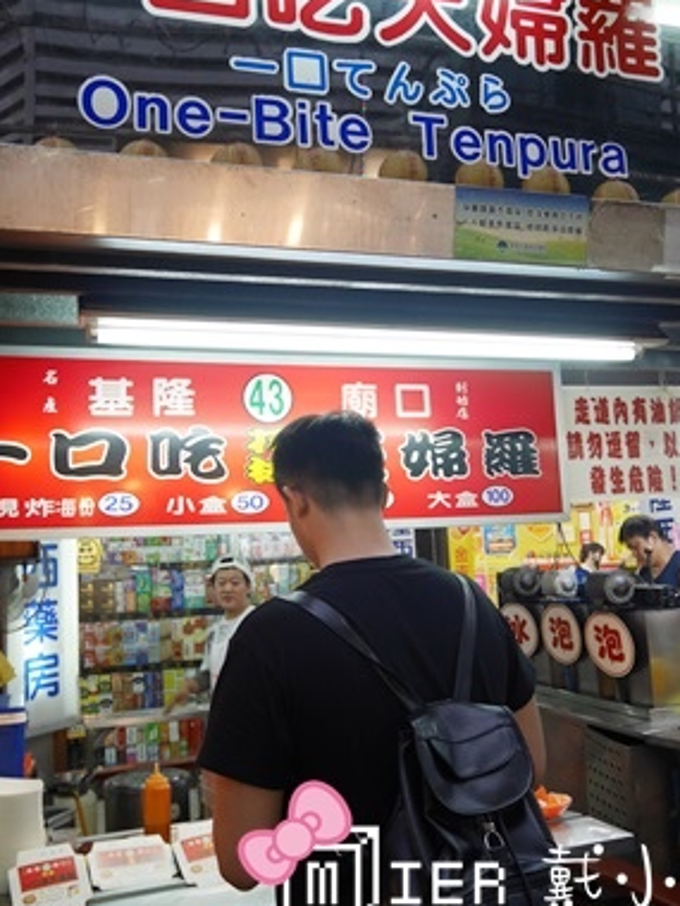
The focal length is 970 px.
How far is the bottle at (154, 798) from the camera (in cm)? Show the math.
Edges: (157, 764), (157, 835)
Actual span: about 15.5 cm
Span in pixels = 835 - 764 = 71 px
Depth = focal length * actual span / span in pixels = 970 * 15.5 / 71 = 211.8 cm
